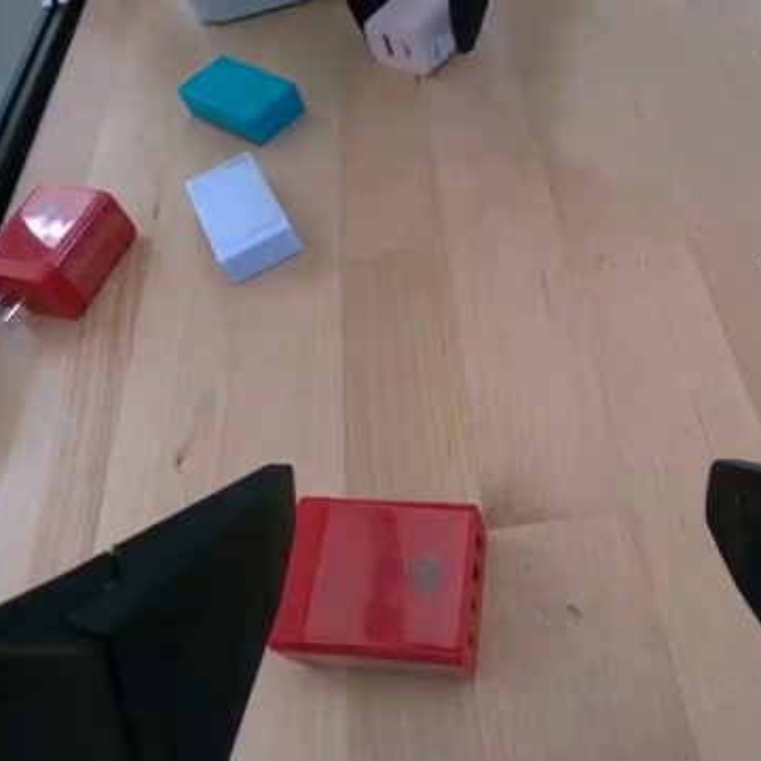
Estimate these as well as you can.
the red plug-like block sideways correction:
left: 1.1 inches
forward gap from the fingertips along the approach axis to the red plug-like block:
2.4 inches
